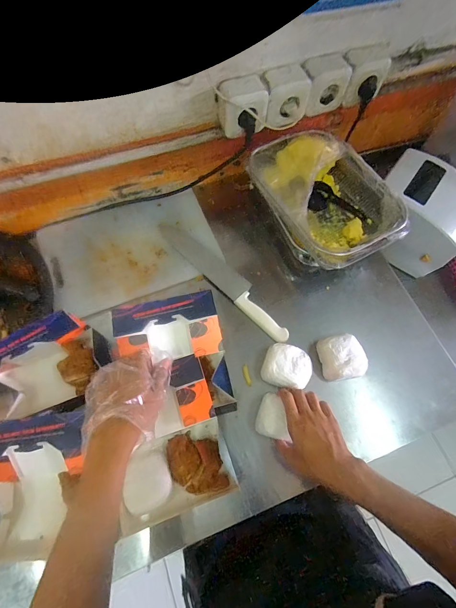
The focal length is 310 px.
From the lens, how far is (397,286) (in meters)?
0.626

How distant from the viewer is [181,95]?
1.717ft

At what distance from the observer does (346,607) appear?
0.363 metres

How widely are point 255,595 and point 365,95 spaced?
82.5 centimetres

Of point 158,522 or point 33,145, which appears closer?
point 158,522

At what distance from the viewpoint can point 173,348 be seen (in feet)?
1.694

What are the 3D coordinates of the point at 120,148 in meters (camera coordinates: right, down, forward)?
(-0.198, -0.286, 0.568)

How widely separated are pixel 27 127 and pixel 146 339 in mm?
378

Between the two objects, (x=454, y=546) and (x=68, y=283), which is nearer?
(x=454, y=546)

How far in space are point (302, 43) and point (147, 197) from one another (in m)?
0.405

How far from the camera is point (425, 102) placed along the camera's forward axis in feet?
2.392

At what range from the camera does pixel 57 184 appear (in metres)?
0.589

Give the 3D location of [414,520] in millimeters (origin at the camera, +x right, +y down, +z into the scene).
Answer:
(215, 249, 357)

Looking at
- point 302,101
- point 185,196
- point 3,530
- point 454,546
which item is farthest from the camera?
point 185,196

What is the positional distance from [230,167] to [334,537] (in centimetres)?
70.6

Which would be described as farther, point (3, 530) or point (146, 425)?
point (3, 530)

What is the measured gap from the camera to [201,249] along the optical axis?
25.79 inches

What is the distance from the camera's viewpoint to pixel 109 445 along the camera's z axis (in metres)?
0.349

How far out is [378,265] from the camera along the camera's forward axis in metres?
0.636

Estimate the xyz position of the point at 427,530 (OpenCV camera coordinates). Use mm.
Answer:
(224, 255, 348)

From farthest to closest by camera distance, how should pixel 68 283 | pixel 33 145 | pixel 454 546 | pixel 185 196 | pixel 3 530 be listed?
pixel 185 196, pixel 68 283, pixel 33 145, pixel 3 530, pixel 454 546

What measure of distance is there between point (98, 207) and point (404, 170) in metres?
0.666

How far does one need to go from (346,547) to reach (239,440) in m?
0.204
